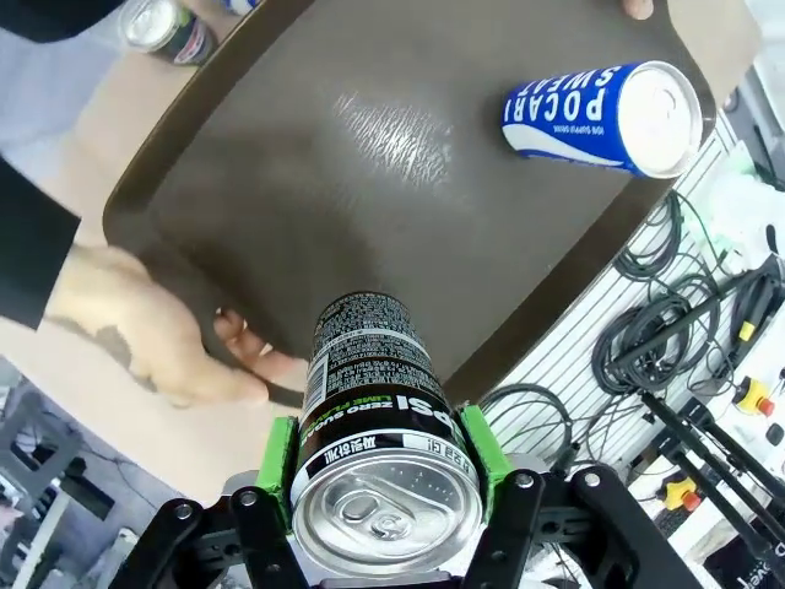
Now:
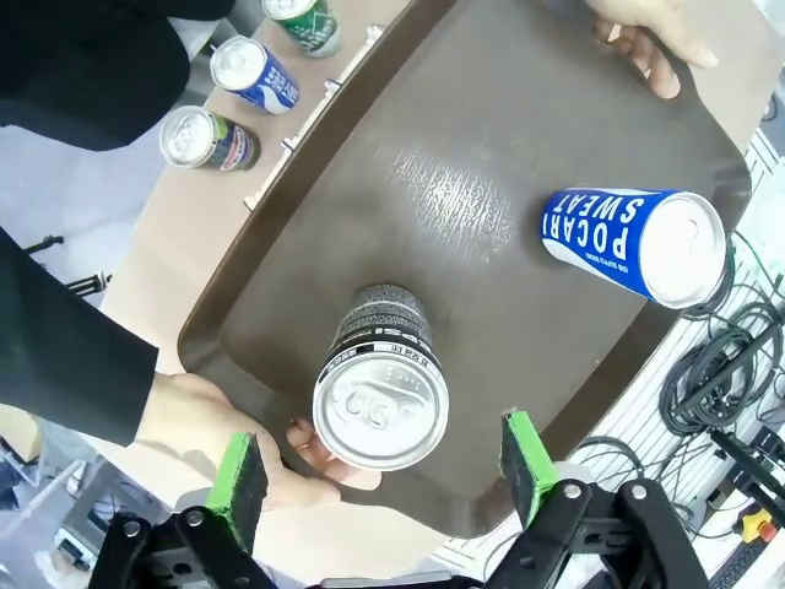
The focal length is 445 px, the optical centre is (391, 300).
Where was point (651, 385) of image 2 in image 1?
[586, 339]
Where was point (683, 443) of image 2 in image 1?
[613, 402]
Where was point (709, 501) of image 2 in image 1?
[632, 465]
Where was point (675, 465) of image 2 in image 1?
[603, 423]
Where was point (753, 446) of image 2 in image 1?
[682, 414]
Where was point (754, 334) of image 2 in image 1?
[693, 304]
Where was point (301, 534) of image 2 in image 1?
[223, 462]
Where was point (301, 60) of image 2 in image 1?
out of view
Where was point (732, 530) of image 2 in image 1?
[656, 496]
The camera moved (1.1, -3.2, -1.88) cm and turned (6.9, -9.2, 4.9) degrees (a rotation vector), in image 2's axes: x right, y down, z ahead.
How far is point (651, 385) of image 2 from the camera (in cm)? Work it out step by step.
Same point in image 1: (586, 339)
Lens distortion: too large to triangulate
Depth ~ 69.8 cm
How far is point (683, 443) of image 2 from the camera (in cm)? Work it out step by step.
Same point in image 1: (613, 402)
Lens distortion: too large to triangulate
Depth ~ 71.6 cm
